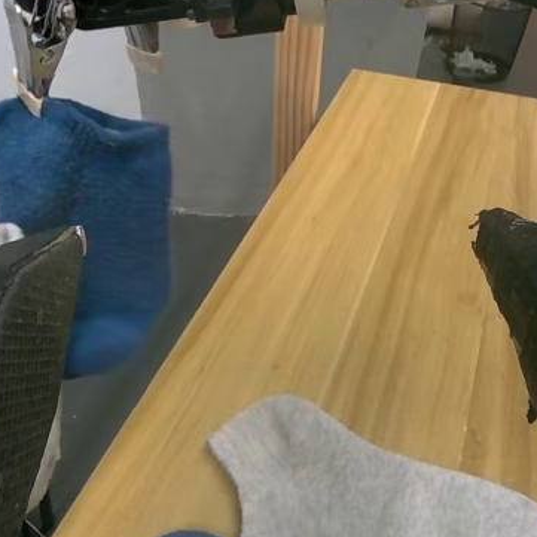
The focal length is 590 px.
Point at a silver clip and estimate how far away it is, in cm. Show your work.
Pixel: (39, 37)
Opposite edges: (10, 36), (75, 27)
Size in the image = √((75 − 10)² + (36 − 27)²) = 66 px
True size ≈ 2.4 cm
Depth = focal length × true size / size in the image = 590 × 2.4 / 66 = 21.5 cm
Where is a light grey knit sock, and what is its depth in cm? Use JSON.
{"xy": [320, 490], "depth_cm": 28.8}
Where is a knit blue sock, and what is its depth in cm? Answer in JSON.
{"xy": [85, 167], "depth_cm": 25.6}
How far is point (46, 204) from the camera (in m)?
0.254
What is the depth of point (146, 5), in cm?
19.8
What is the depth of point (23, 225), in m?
0.257
